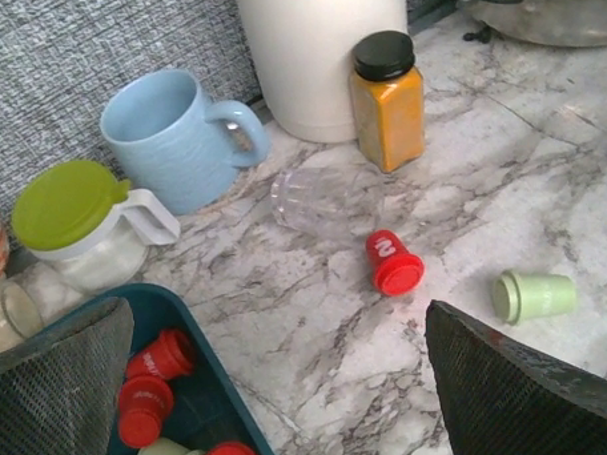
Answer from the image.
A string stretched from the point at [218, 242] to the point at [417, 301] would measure 17.0 cm.
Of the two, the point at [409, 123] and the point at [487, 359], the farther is the point at [409, 123].
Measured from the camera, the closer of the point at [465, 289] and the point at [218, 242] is the point at [465, 289].
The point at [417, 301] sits 37.2 cm from the camera.
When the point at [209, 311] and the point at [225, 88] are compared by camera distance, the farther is the point at [225, 88].
